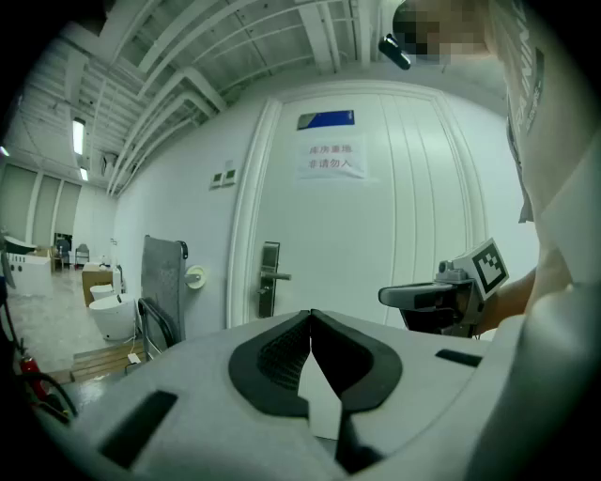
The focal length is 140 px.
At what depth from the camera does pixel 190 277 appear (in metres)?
0.573

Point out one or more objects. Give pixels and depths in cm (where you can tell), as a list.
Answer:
- white door (394, 217): 46.4 cm
- door lock (269, 279)

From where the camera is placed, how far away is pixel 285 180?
60.7 cm

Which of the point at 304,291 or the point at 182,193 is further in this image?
the point at 182,193

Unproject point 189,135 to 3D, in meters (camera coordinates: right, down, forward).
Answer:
(-1.156, -1.056, 0.999)

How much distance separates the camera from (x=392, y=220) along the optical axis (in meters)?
0.465

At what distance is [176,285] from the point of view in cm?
49.6

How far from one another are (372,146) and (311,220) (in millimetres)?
421

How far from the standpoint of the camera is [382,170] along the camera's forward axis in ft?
1.603

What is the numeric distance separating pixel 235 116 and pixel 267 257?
3.541ft

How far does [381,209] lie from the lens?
0.480 m

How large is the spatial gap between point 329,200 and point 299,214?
0.133m

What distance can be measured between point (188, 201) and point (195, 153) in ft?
1.461

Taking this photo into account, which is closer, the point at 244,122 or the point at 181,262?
the point at 181,262

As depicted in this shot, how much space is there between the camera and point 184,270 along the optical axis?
20.31 inches

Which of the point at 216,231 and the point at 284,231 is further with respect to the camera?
the point at 216,231

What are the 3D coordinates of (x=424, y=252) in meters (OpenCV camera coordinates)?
(0.433, 0.043, 0.418)

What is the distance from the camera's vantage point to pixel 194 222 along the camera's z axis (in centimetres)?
76.7
